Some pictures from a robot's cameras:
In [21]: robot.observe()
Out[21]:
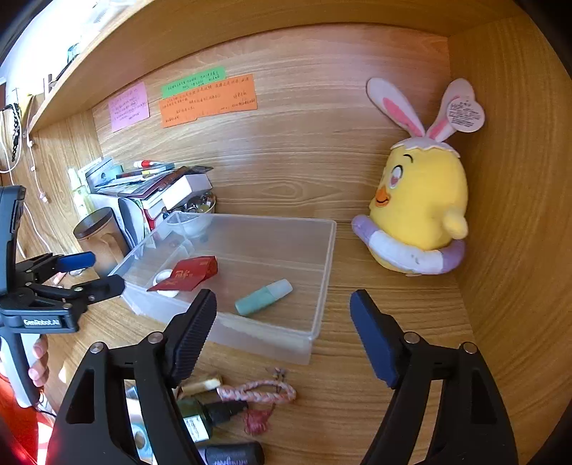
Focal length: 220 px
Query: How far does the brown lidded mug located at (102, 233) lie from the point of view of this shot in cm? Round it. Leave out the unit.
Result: 28
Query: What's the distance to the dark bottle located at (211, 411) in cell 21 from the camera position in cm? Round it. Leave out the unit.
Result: 14
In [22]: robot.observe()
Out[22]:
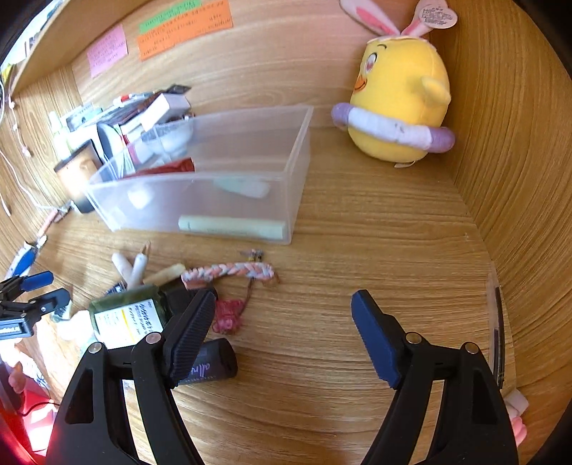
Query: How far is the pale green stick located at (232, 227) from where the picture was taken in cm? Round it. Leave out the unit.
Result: 19
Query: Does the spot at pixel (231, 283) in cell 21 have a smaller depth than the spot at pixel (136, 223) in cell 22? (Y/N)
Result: N
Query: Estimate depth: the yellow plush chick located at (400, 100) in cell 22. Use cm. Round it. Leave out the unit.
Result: 17
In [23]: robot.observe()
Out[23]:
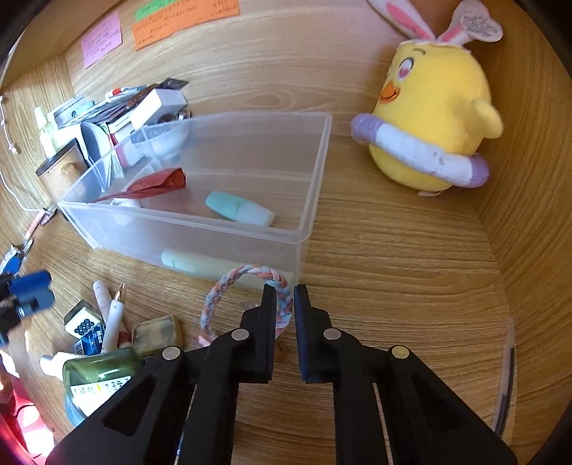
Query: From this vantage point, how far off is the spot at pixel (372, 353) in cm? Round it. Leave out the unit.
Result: 7
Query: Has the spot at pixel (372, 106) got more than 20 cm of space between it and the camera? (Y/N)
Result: Y
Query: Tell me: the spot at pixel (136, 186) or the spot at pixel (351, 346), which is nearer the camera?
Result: spot at pixel (351, 346)
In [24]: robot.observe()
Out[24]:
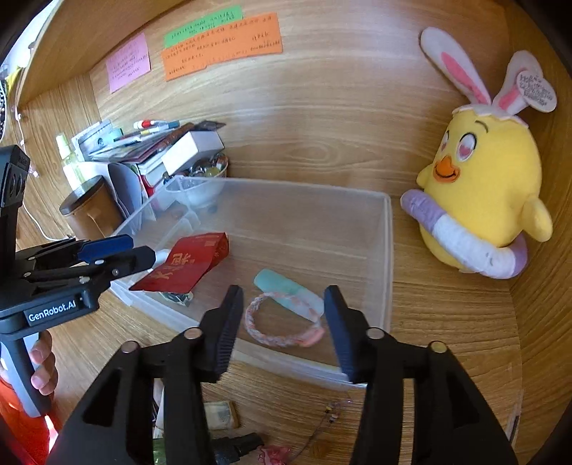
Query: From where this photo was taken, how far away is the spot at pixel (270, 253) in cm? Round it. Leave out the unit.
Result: 25
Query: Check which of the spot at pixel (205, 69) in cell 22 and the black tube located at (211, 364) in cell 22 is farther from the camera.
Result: spot at pixel (205, 69) in cell 22
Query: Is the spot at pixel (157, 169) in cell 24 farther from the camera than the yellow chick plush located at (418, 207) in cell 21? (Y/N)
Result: Y
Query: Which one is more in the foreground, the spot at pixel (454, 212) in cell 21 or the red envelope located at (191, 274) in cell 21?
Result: spot at pixel (454, 212) in cell 21
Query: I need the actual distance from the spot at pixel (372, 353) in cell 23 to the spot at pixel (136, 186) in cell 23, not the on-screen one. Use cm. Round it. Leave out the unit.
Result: 24
